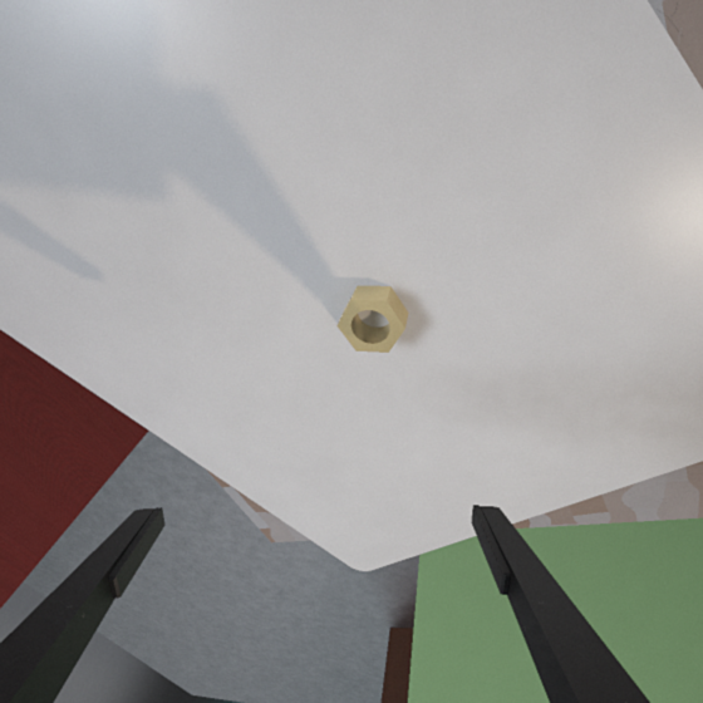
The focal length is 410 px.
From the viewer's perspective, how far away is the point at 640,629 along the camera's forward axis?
45.1 cm

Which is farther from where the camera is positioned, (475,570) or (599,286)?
(475,570)

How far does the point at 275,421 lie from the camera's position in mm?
240

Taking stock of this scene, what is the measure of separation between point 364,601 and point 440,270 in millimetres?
2732

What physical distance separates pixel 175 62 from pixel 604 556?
65.6cm

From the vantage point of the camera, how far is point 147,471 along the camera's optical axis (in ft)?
6.870

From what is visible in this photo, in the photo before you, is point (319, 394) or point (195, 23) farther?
point (319, 394)

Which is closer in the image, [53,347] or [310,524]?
[53,347]

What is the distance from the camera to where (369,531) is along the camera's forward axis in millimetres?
287

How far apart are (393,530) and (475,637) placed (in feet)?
1.173

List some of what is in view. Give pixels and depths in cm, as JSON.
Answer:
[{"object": "nut", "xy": [372, 334], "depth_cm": 18.2}]

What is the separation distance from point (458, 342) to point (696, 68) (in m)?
0.113

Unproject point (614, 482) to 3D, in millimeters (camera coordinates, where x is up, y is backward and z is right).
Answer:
(-68, -211, 137)

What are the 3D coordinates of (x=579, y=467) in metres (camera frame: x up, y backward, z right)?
(-0.060, -0.211, 0.118)

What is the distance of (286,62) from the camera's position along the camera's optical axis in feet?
0.443

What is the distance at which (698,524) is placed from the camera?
50.8cm

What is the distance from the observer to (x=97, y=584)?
0.090m

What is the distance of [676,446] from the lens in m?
0.190
